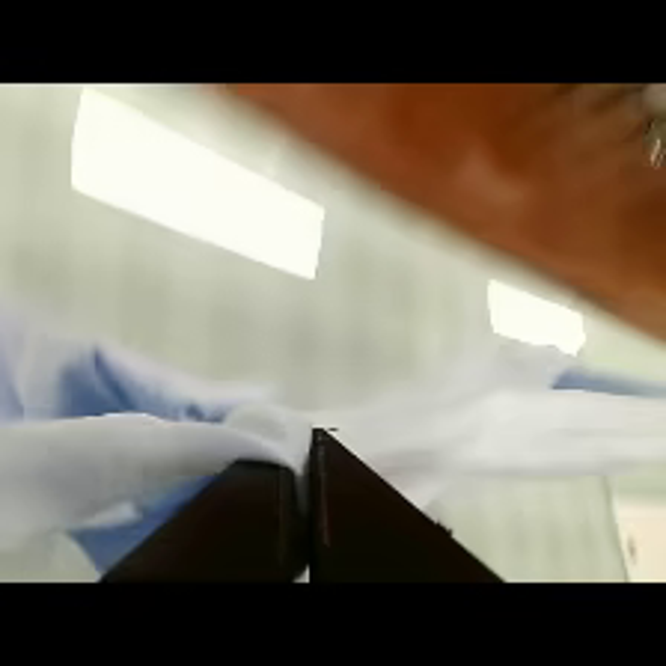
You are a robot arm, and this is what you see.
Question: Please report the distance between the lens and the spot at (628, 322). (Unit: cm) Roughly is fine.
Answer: 112 centimetres

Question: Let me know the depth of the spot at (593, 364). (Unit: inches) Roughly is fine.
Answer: 39 inches

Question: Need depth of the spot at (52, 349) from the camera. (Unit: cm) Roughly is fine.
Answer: 46 centimetres

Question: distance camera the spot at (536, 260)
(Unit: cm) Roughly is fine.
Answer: 97 centimetres

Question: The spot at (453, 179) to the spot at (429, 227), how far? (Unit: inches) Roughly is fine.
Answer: 3 inches

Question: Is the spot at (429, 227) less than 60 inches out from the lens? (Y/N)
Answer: Y

